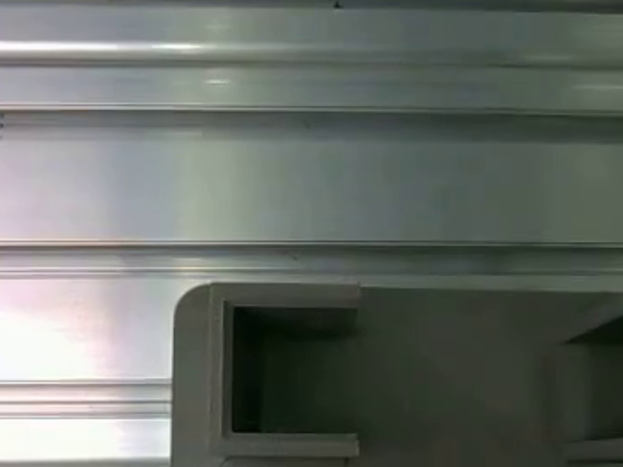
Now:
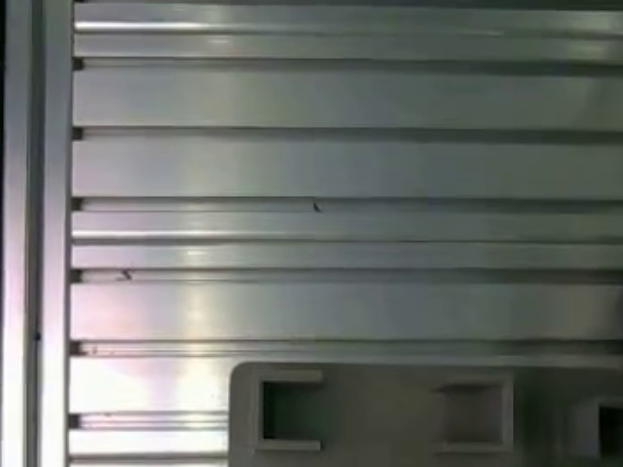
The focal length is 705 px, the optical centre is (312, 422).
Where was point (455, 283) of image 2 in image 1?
[601, 145]
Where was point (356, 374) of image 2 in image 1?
[420, 308]
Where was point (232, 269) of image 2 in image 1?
[189, 115]
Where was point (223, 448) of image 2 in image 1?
[163, 453]
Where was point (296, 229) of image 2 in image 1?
[304, 40]
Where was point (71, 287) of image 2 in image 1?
out of view
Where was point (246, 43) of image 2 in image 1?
out of view
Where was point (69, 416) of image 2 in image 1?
out of view
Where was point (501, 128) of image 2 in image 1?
out of view
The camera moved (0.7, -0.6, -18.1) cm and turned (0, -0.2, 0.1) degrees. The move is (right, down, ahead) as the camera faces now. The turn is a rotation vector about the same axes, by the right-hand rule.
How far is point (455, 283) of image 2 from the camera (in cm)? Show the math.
Match in image 1: (601, 145)
Lens distortion: small
Corrected for the turn = (601, 145) rotated by (0, 0.2, -0.1) degrees = (603, 144)
Shift in x = 603 - 455 = 148 px
Pixels from centre = 603 - 312 = 291 px
Depth = (focal length × move right - pixels from centre × move ahead) / shift = (705 × 0.7 - 291 × (-18.1)) / 148 = (493.5 - (-5267.1)) / 148 = 5760.6 / 148 = 38.9 cm
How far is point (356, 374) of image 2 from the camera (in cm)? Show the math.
Match in image 1: (420, 308)
Lens distortion: small
Corrected for the turn = (420, 308) rotated by (0, 0.2, -0.1) degrees = (422, 308)
Shift in x = 422 - 356 = 66 px
Pixels from centre = 422 - 312 = 110 px
Depth = (focal length × move right - pixels from centre × move ahead) / shift = (705 × 0.7 - 110 × (-18.1)) / 66 = (493.5 - (-1991)) / 66 = 2484.5 / 66 = 37.6 cm
